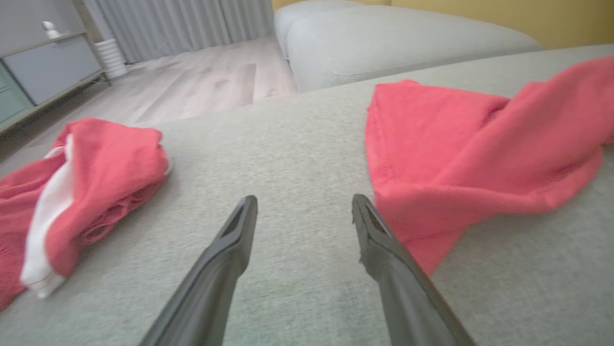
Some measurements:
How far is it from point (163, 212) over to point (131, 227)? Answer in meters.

~0.026 meters.

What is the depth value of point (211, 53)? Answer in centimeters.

~277.4 centimeters.

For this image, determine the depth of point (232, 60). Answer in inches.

~93.2 inches.

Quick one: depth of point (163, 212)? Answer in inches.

~7.7 inches.

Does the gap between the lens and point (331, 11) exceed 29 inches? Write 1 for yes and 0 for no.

1

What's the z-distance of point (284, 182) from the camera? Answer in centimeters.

~20.2 centimeters.

